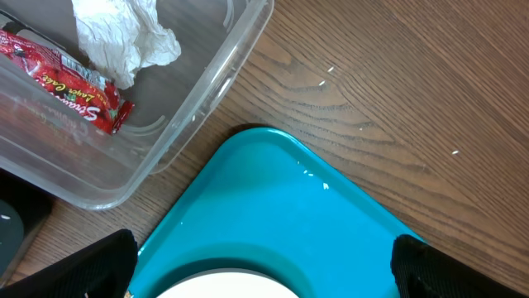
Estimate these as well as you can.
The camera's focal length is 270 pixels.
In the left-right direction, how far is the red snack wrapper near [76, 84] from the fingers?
For the fingers to line up with the red snack wrapper near [76, 84], the hand should shift 5.3 inches to the left.
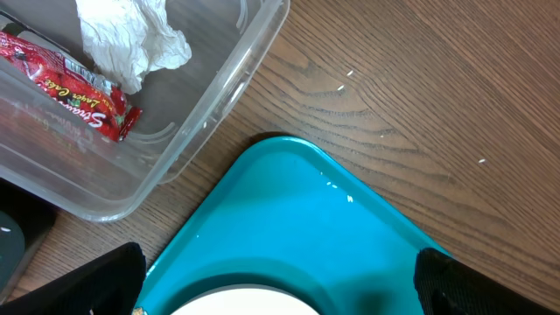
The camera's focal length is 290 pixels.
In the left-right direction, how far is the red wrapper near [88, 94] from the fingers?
For the fingers to line up with the red wrapper near [88, 94], the hand should shift 5.2 inches to the left.
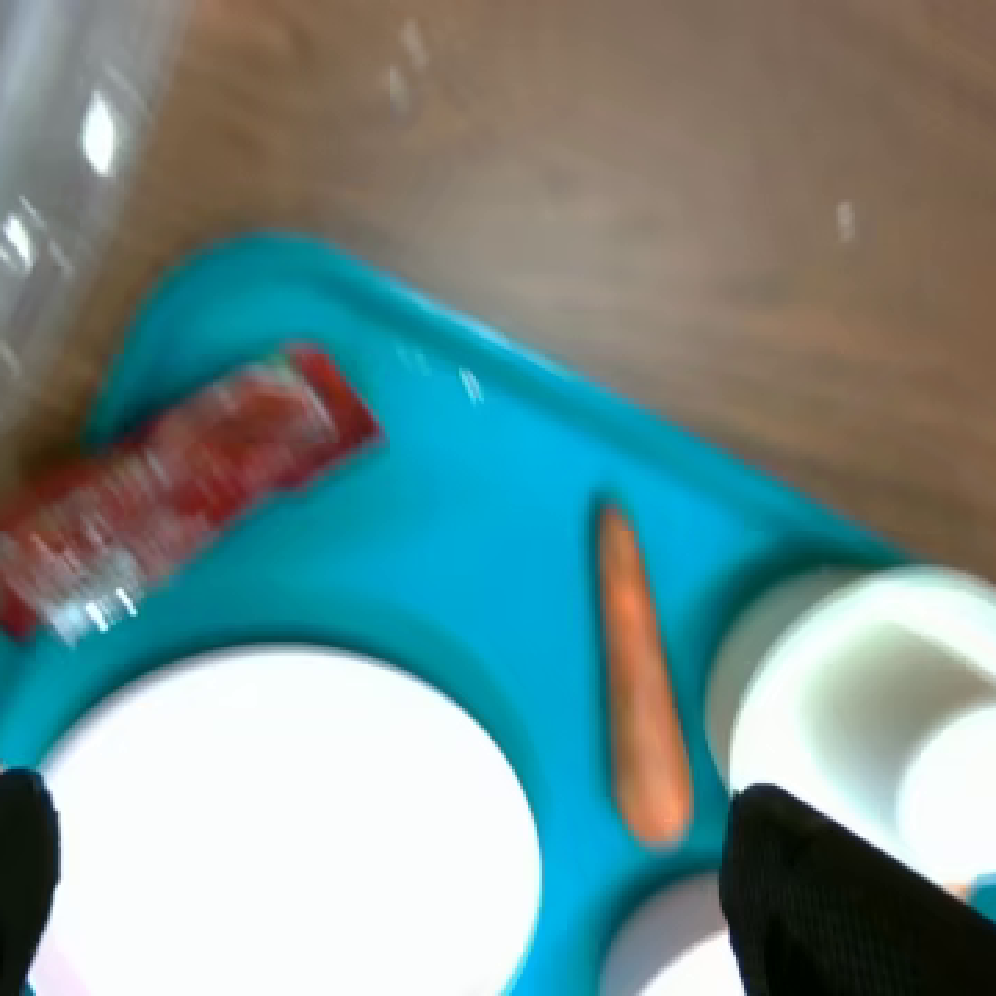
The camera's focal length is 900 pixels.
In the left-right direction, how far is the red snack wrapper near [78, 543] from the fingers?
For the fingers to line up with the red snack wrapper near [78, 543], the hand should shift 3.8 inches to the left.
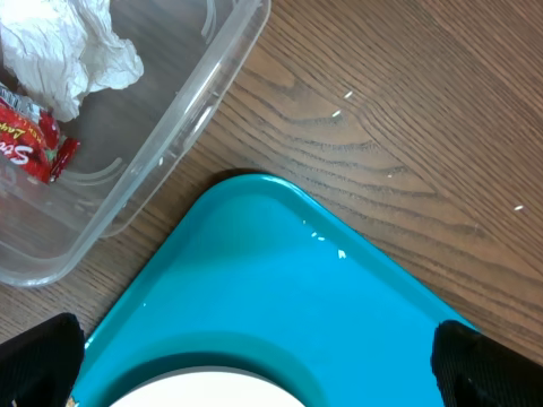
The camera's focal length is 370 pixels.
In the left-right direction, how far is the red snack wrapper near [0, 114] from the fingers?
For the fingers to line up with the red snack wrapper near [0, 114], the hand should shift 5.3 inches to the left.
